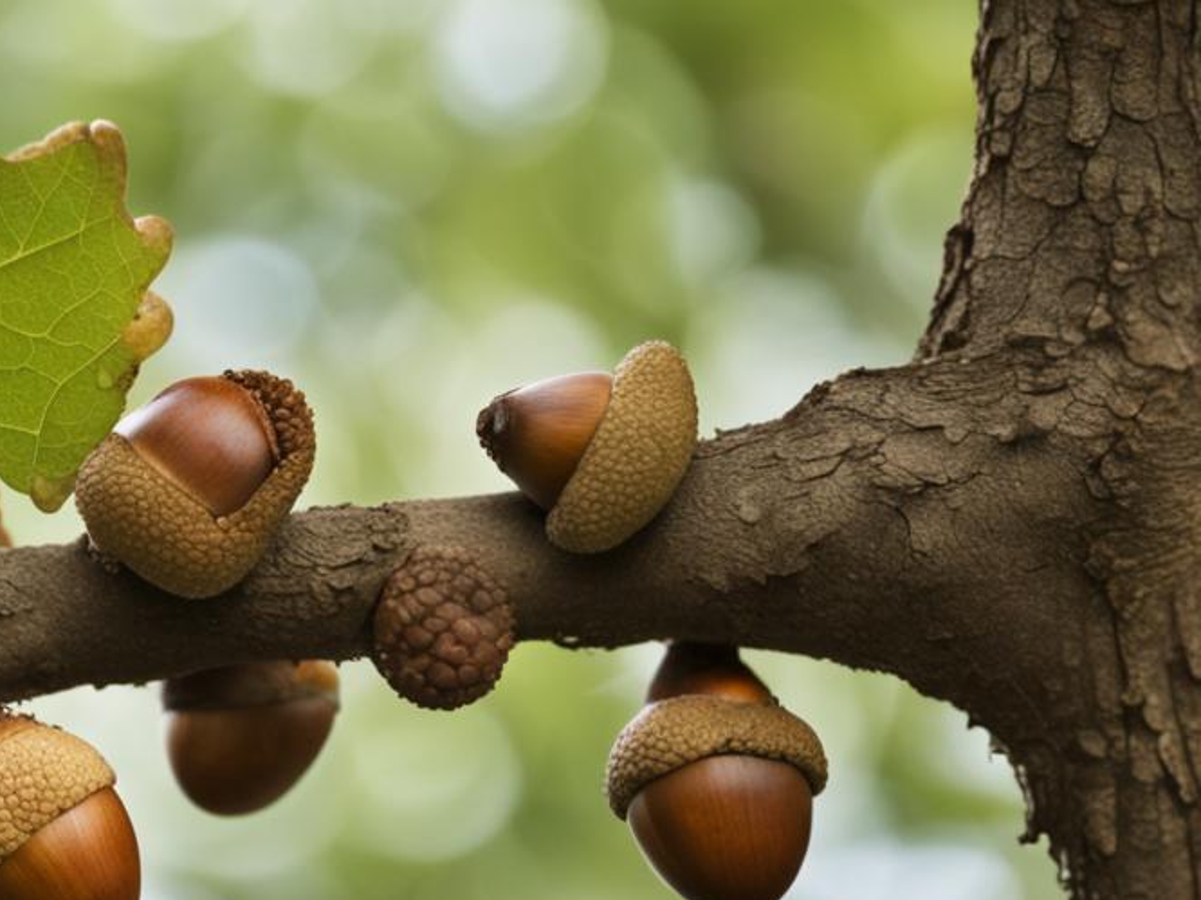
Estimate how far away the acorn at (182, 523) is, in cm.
67.2
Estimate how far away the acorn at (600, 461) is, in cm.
68.1
